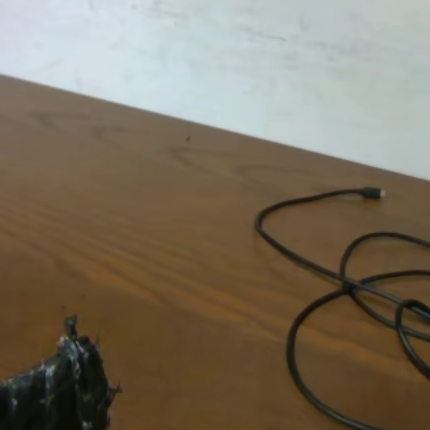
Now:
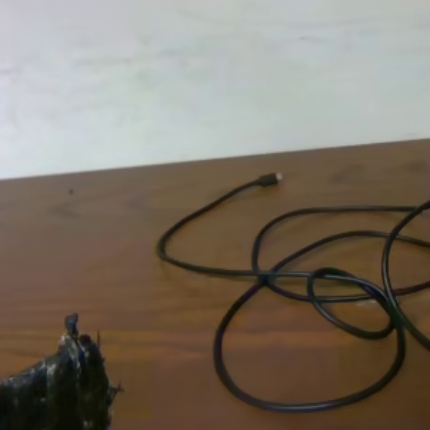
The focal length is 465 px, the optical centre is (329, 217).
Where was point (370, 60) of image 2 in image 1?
out of view
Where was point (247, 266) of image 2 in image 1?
[335, 269]
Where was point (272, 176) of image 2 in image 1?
[376, 191]
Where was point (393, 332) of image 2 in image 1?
out of view
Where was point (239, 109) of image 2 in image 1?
[365, 117]
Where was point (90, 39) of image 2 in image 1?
[258, 10]
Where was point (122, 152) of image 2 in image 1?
[243, 119]
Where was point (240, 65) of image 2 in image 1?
[383, 77]
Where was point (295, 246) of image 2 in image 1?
[383, 266]
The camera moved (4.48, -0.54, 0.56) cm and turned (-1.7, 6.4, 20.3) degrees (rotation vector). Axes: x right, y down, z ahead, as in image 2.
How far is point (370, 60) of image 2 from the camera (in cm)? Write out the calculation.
Match in image 1: out of view, so can't triangulate
Depth ≈ 56.5 cm
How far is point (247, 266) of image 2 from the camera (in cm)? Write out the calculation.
Match in image 1: (335, 269)
Lens distortion: small
Without the rotation = (335, 269) rotated by (1.7, -6.4, -20.3) degrees = (299, 259)
Shift in x = 299 - 247 = 52 px
Pixels from centre = 299 - 329 = -30 px
Depth = (focal length × move right - pixels from centre × move ahead) / shift = (465 × 4.48 - (-30) × 0.56) / 52 = (2083.2 - (-16.8)) / 52 = 2100 / 52 = 40.4 cm
